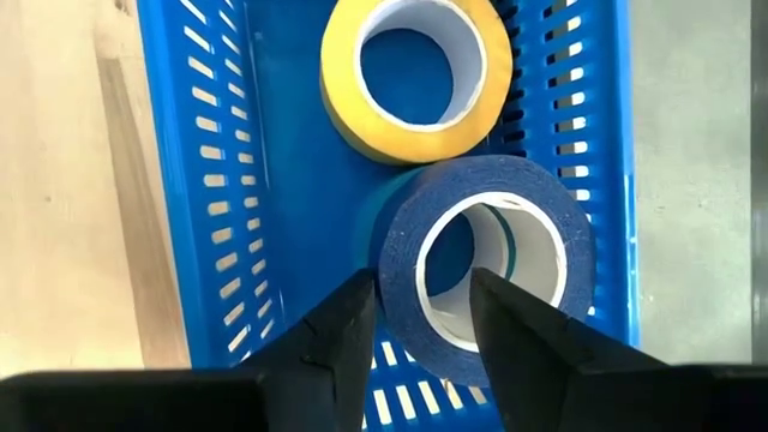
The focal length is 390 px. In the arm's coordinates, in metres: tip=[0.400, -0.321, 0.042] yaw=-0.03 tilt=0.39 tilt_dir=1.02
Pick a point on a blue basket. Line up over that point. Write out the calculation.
Blue basket: at (210, 180)
Going straight down, the gripper lands at: (428, 281)
Gap right in the picture: about -0.057 m
Gap up in the picture: about 0.027 m
Picture right, in the arm's axes = (cos(yaw), sin(yaw)) = (cos(-0.03), sin(-0.03)) = (1.000, -0.030)
Picture up, in the arm's axes = (-sin(yaw), cos(yaw)) = (0.030, 1.000)
Move = gap right * picture right + gap up * picture up = -0.057 * (1.000, -0.030) + 0.027 * (0.030, 1.000) = (-0.056, 0.029) m
Target = tip + move = (0.400, -0.321) + (-0.056, 0.029) = (0.344, -0.292) m
Distance to move = sqrt((-0.056)^2 + 0.029^2) = 0.063 m
Lined up to begin with (within 0.02 m)? 0.063 >= 0.02, so no
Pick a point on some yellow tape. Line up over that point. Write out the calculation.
Yellow tape: at (414, 72)
Going straight down, the gripper lands at: (428, 281)
Gap right in the picture: about 0.006 m (measured parallel to the ground, though from here the point appears left of the landing spot)
Gap up in the picture: about 0.071 m
Picture right, in the arm's axes = (cos(yaw), sin(yaw)) = (cos(-0.03), sin(-0.03)) = (1.000, -0.030)
Picture up, in the arm's axes = (-sin(yaw), cos(yaw)) = (0.030, 1.000)
Move = gap right * picture right + gap up * picture up = 0.006 * (1.000, -0.030) + 0.071 * (0.030, 1.000) = (0.008, 0.071) m
Target = tip + move = (0.400, -0.321) + (0.008, 0.071) = (0.408, -0.250) m
Distance to move = sqrt(0.008^2 + 0.071^2) = 0.071 m
Lined up to begin with (within 0.02 m)? 0.071 >= 0.02, so no
